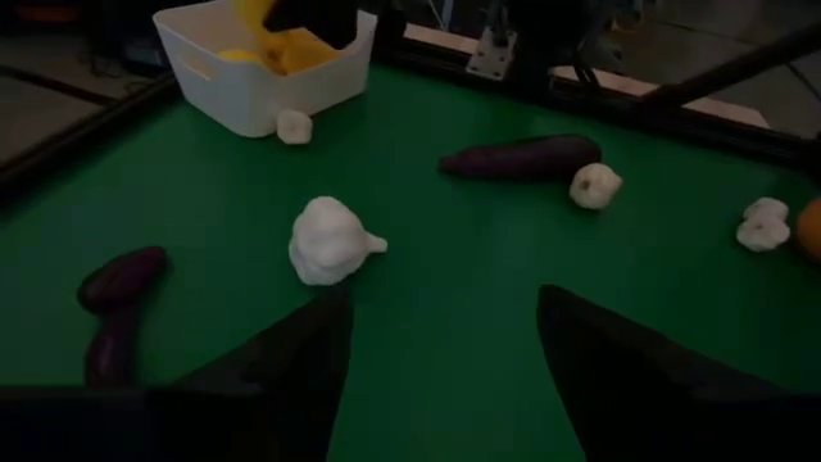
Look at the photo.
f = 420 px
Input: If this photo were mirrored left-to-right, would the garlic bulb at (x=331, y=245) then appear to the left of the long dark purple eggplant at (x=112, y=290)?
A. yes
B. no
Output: A.
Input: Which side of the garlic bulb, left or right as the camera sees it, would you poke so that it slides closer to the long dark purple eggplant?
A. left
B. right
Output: B.
